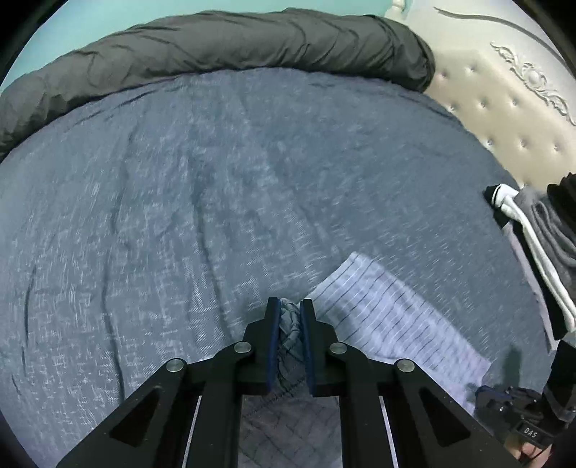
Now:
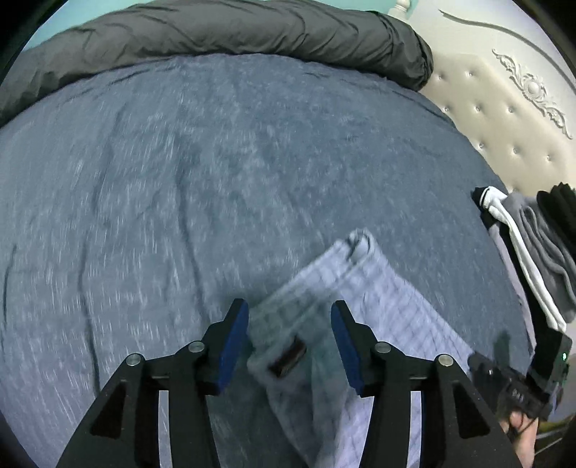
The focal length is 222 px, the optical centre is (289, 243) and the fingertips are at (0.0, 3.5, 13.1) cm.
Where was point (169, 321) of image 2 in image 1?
[192, 338]
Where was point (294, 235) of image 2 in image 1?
[310, 250]
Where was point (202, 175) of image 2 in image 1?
[218, 194]
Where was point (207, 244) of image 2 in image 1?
[227, 263]
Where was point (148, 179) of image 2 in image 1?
[165, 201]
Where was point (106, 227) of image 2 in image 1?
[126, 248]
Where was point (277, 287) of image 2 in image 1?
[295, 301]
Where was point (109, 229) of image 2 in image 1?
[130, 249]
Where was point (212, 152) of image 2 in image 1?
[226, 171]
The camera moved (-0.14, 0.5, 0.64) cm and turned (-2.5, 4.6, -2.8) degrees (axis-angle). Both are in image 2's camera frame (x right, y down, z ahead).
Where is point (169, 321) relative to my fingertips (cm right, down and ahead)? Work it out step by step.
In image 1: (192, 338)
Lens distortion: too large to triangulate
Depth by eye ≈ 14.0 cm
Right of the camera ≈ -8.9 cm
Down from the camera ≈ 5.8 cm
From the fingertips = (right, down, depth) − fingertips = (-8.9, 5.8, 14.0) − (0.0, 3.5, 13.1) = (-8.9, 2.3, 0.9) cm
Between the fingers? no
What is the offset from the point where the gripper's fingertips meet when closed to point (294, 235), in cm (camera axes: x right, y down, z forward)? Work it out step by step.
In image 1: (310, 250)
Lens distortion: small
Without the rotation = (310, 250) rotated by (2.5, -4.6, 2.8) degrees = (292, 241)
Parallax in y = 241 − 235 = 6 px, too small to triangulate
Depth by eye ≈ 20.6 cm
Right of the camera = (x − centre x) × depth / focal length = (294 − 289) × 20.6 / 222 = 0.5 cm
Down from the camera = (y − centre y) × depth / focal length = (235 − 243) × 20.6 / 222 = -0.7 cm
From the fingertips = (right, down, depth) − fingertips = (0.5, -0.7, 20.6) − (0.0, 3.5, 13.1) = (0.5, -4.2, 7.5) cm
Between the fingers? no
